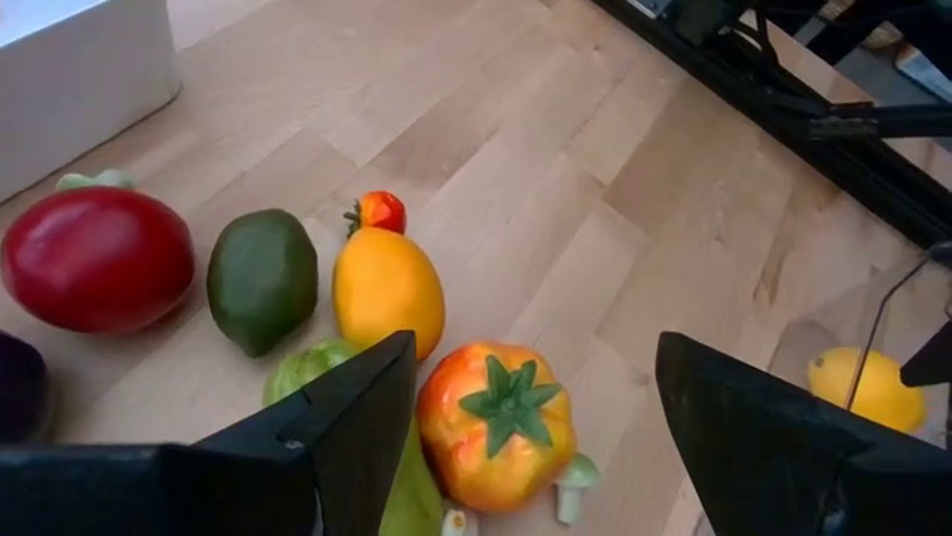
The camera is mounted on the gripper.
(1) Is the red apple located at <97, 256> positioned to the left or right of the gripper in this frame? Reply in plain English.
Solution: To line up with the red apple located at <97, 256>, the gripper must shift left.
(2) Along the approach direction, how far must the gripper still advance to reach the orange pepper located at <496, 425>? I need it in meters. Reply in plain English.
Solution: Along where the gripper points, the separation between its tips and the orange pepper located at <496, 425> is 0.08 m.
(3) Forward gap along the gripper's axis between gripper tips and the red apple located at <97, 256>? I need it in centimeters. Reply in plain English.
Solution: The red apple located at <97, 256> lies ahead of the gripper tips, along the gripper axis, by 9 cm.
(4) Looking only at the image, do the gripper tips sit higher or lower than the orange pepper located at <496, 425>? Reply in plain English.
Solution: In the image, the gripper tips appear higher than the orange pepper located at <496, 425>.
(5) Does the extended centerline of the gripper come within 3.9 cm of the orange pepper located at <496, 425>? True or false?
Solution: False
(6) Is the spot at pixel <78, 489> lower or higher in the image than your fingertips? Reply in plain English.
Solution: The spot at pixel <78, 489> is lower in the image.
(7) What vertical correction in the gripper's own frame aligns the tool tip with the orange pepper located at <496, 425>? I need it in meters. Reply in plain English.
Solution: The gripper's vertical error to the orange pepper located at <496, 425>, expressed in its own frame, is 0.08 m down.
